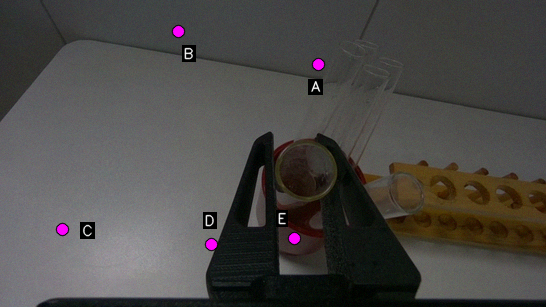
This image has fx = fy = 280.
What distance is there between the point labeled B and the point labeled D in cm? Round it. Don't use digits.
Twenty-eight centimetres
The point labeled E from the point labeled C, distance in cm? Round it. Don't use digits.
Twenty-two centimetres
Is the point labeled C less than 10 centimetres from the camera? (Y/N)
N
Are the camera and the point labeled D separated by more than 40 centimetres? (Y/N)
N
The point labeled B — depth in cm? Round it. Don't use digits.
Thirty-six centimetres
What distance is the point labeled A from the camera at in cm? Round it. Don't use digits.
Thirty-eight centimetres
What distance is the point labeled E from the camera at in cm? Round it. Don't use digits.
Twenty centimetres
